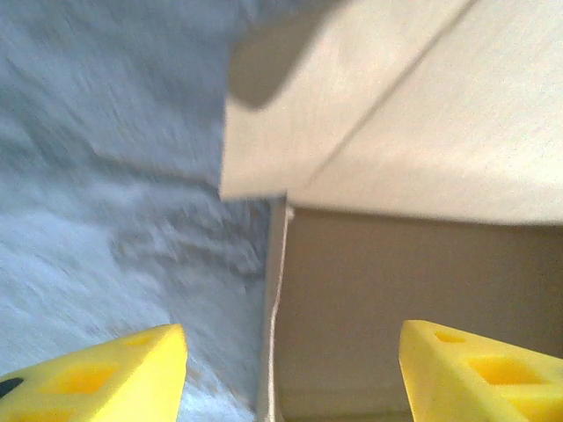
Depth reading at the spot at [427, 235]? 10.8 inches
How far from the spot at [175, 301] is the spot at [205, 231]? 2.1 inches
In terms of distance from the camera, does the spot at [205, 231] exceed the spot at [348, 135]? yes
